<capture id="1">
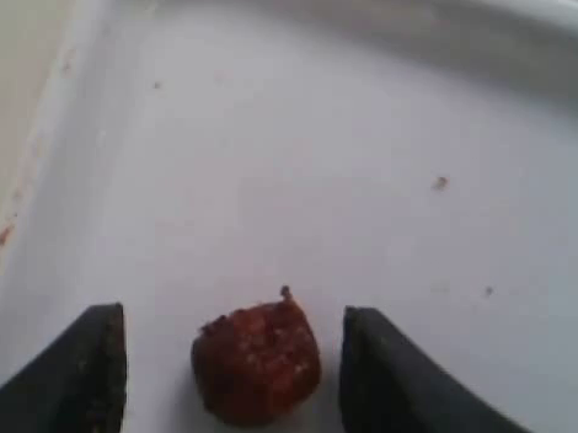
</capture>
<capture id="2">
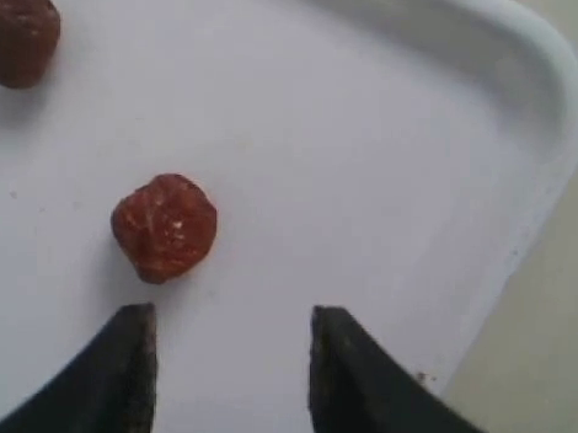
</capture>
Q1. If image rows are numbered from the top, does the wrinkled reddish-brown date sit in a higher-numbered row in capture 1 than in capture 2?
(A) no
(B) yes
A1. B

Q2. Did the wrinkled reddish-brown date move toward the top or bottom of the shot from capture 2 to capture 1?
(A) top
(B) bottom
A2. B

